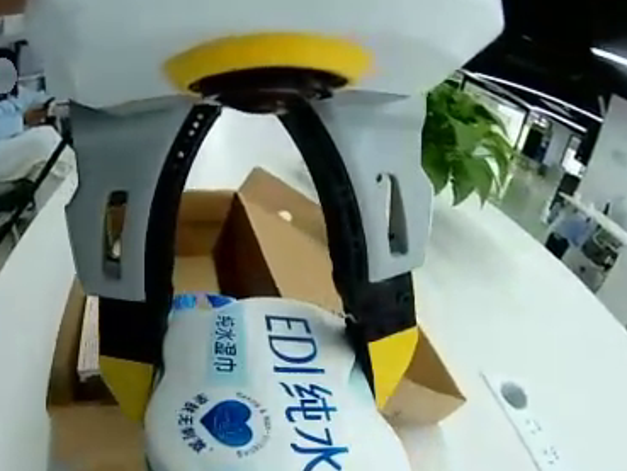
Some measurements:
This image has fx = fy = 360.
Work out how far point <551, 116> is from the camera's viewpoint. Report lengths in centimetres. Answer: 475.5
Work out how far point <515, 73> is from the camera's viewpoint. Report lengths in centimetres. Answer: 485.1
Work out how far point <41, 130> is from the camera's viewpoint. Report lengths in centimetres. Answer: 134.2
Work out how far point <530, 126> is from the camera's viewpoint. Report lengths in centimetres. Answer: 510.2
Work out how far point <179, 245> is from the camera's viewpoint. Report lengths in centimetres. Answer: 42.4
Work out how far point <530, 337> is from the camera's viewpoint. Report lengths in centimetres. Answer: 45.8
